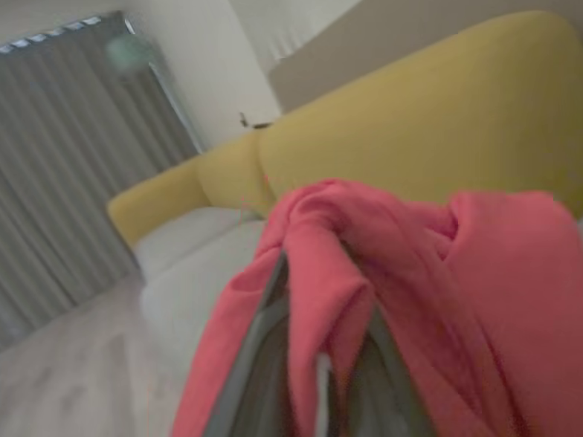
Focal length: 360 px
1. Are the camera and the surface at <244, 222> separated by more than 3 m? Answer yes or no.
No.
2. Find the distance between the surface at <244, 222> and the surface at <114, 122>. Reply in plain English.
It comes to 2.23 m.
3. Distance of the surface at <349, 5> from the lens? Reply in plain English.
That's 1.44 m.
